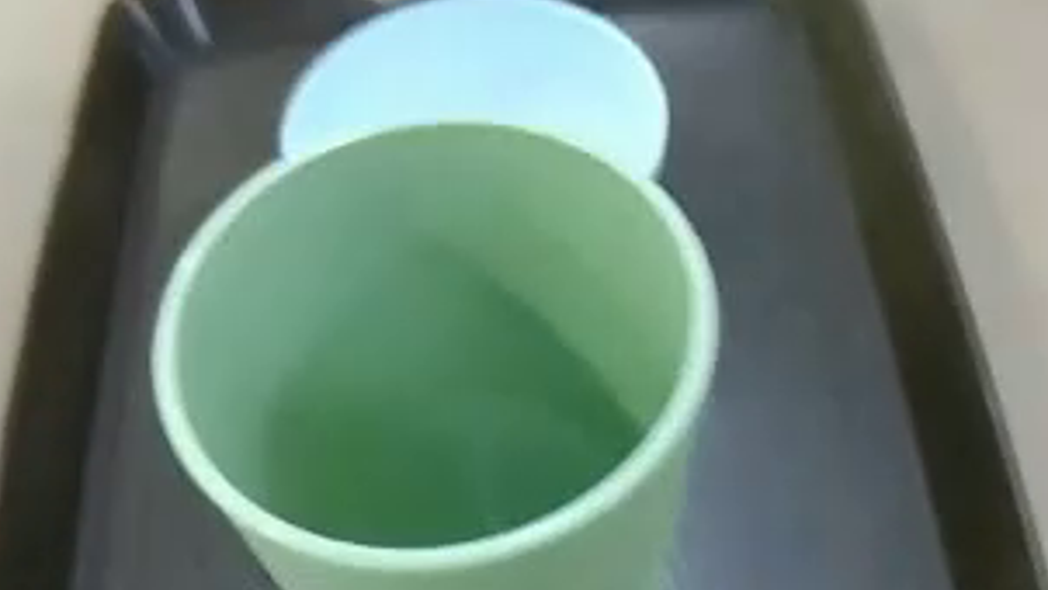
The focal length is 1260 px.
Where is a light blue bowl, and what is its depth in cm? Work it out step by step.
Location: (466, 57)
Edges: (310, 69), (660, 90)
Size in the image = √((660 − 310)² + (90 − 69)²) = 351 px
Physical size ≈ 10.9 cm
Depth = focal length × physical size ÷ size in the image = 1260 × 10.9 ÷ 351 = 39.1 cm
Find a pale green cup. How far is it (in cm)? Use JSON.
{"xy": [435, 334], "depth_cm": 25.3}
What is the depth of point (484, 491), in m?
0.298
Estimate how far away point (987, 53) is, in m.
0.452
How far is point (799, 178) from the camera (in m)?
0.418
